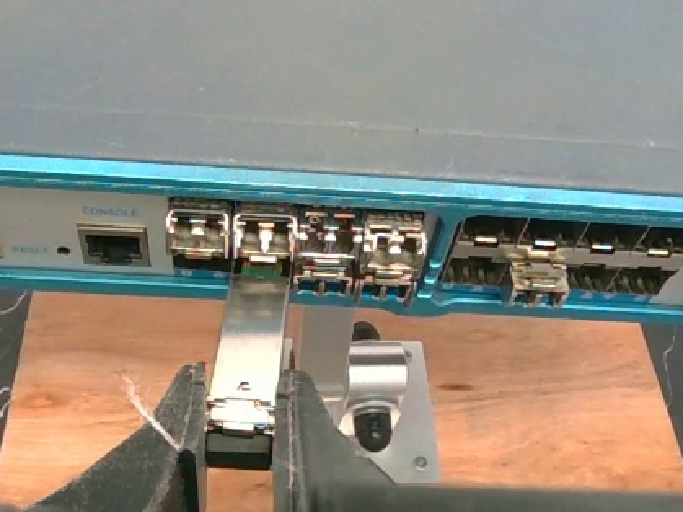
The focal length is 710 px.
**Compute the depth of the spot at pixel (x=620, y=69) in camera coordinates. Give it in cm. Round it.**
About 19 cm

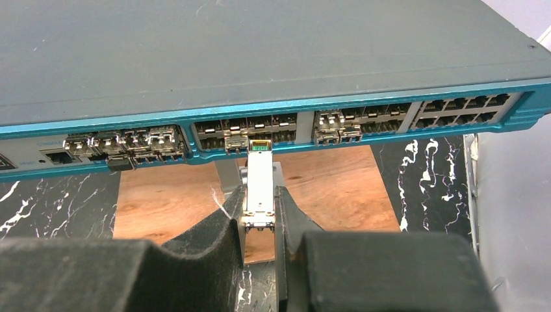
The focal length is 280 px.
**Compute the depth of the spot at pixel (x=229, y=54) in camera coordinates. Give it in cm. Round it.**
About 18 cm

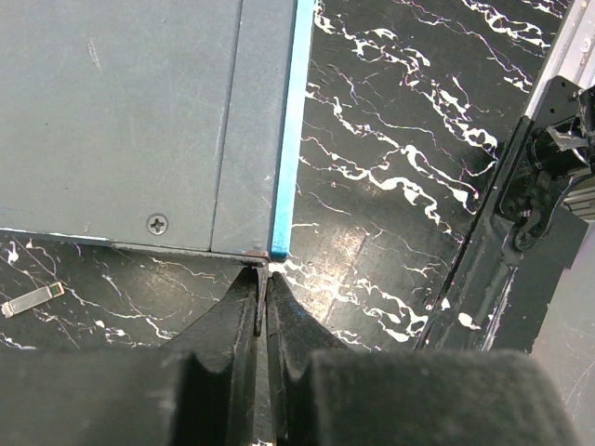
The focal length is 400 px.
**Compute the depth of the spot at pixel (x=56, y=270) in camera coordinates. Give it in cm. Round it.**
About 38 cm

